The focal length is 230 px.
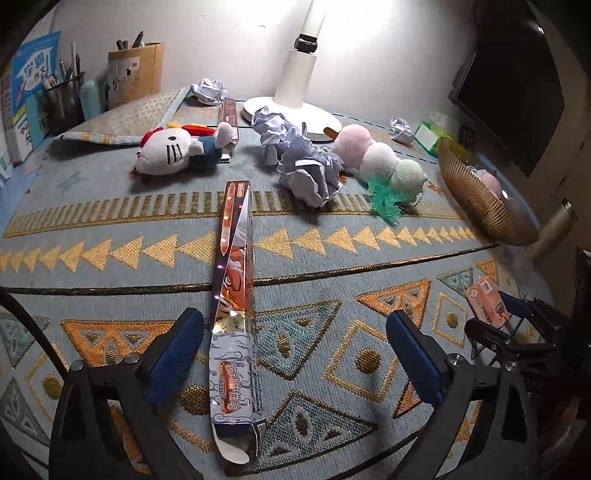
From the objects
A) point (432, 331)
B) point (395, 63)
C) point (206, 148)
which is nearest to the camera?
point (432, 331)

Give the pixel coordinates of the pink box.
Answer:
[485,301]

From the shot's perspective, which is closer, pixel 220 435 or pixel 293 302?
pixel 220 435

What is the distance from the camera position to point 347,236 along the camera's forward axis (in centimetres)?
18.5

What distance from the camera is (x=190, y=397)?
0.283 feet

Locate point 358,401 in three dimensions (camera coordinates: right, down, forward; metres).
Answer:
(0.037, 0.089, 0.104)

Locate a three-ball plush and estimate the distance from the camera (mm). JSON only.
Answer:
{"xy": [380, 158], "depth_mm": 220}

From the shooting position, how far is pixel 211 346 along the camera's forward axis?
3.91 inches

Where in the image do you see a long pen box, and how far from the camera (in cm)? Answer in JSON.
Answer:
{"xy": [233, 295], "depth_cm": 11.7}

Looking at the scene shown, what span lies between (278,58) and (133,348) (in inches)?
17.65

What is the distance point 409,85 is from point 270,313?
56.5cm

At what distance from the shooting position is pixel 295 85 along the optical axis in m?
0.290

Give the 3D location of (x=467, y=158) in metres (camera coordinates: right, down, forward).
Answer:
(0.392, -0.198, 0.371)

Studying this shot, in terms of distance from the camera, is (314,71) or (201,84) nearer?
(201,84)

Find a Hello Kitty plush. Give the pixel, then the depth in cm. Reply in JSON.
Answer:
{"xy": [177, 149], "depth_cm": 15.7}

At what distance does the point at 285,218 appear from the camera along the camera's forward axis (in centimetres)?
17.9

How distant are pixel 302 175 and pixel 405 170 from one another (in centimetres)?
12.5

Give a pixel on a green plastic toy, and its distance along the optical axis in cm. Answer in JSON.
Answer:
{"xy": [384, 199], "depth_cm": 21.4}

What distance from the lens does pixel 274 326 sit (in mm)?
124

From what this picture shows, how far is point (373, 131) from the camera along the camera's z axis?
406 millimetres

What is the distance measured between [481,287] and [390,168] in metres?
0.160

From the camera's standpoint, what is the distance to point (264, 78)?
0.329 metres
